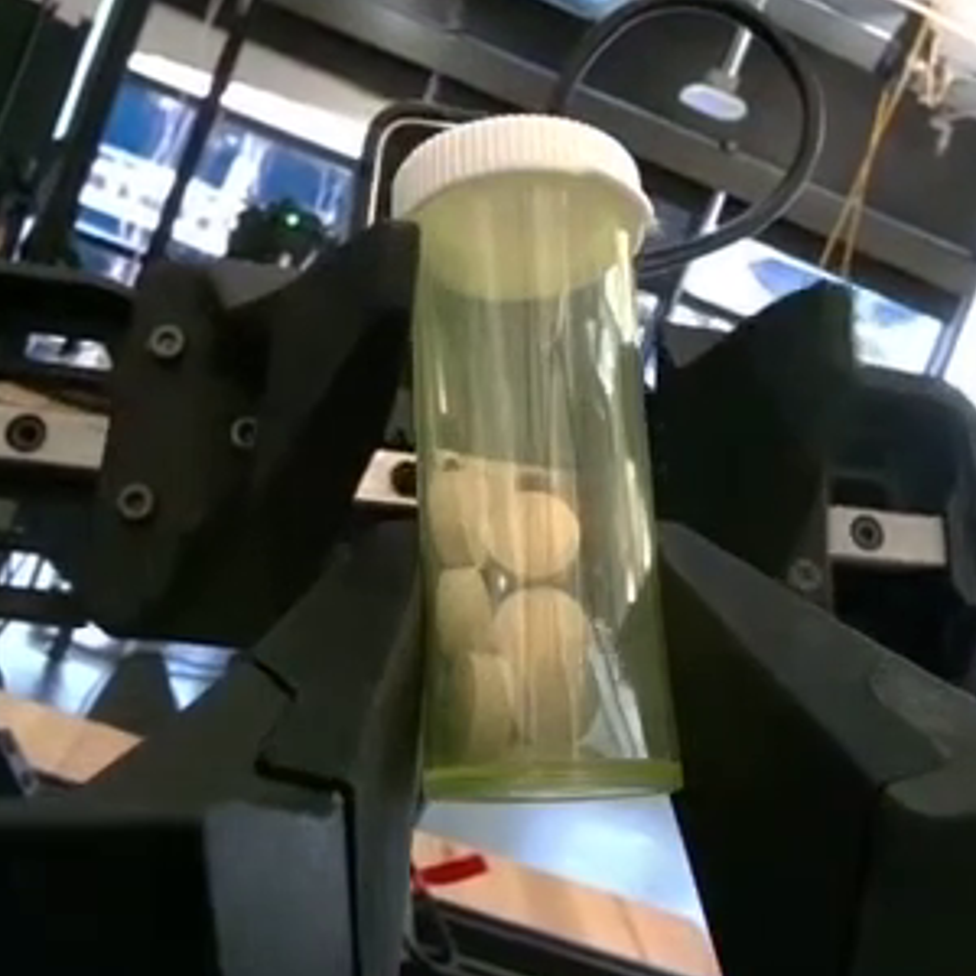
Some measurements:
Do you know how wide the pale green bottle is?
The physical width of the pale green bottle comes out to 2.0 centimeters.
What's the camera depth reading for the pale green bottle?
The distance between the lens and the pale green bottle is 9.1 centimeters.
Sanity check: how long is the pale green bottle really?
The overall length of the pale green bottle works out to 6.0 centimeters.
